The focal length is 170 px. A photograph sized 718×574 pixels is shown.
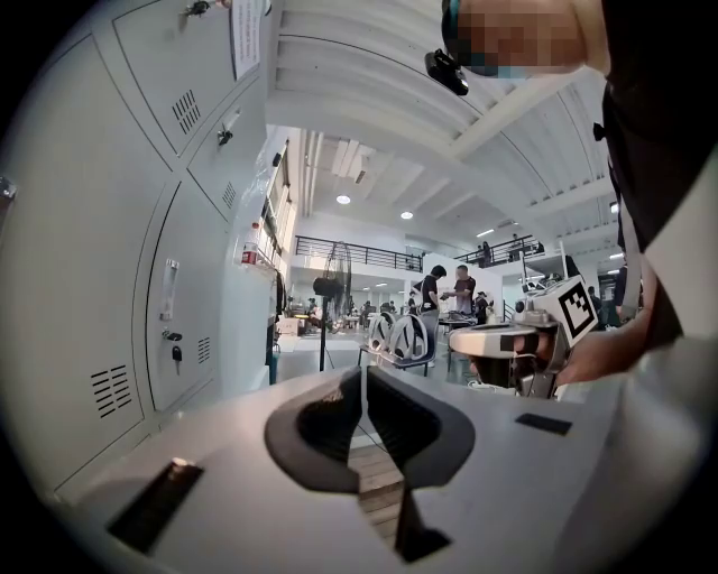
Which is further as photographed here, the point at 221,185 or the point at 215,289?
the point at 215,289

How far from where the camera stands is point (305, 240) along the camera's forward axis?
593.5 cm

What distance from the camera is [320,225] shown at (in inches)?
240.98

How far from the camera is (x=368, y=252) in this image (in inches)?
252.28

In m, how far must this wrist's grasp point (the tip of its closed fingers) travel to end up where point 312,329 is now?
4.972

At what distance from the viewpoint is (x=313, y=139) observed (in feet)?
10.440

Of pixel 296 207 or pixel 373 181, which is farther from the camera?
pixel 296 207

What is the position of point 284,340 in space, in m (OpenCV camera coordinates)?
(-1.812, 1.267, 3.598)

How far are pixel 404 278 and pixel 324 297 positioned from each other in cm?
552.9

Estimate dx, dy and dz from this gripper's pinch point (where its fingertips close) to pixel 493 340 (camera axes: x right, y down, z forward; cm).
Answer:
(13.9, 0.9, 4.9)

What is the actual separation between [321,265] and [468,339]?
6.110m

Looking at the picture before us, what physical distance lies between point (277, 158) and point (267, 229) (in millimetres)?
1743

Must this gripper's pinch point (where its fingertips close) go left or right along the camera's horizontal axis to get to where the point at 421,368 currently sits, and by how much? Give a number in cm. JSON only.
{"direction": "right", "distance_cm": 87.7}

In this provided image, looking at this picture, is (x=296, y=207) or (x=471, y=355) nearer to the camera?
(x=471, y=355)

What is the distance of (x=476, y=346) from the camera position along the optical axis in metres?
0.170

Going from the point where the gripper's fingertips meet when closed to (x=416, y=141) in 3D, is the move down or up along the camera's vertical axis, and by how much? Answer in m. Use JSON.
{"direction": "up", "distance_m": 1.364}

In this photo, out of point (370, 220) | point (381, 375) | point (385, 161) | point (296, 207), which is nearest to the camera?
point (381, 375)

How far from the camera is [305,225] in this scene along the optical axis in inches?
235.05

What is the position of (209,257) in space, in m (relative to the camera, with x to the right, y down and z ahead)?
(-0.408, -0.075, 0.356)

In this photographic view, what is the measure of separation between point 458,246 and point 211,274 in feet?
25.761

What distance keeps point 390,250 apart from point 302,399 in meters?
6.777

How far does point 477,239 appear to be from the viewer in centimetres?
610.5

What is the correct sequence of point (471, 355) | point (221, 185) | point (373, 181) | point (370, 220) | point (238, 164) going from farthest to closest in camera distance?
1. point (370, 220)
2. point (373, 181)
3. point (238, 164)
4. point (221, 185)
5. point (471, 355)

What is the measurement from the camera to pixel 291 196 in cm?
503.6

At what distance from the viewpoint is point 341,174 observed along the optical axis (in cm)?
460.9

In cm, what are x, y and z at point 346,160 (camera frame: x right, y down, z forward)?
(-47.1, -348.6, 408.2)

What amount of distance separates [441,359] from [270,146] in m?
4.053
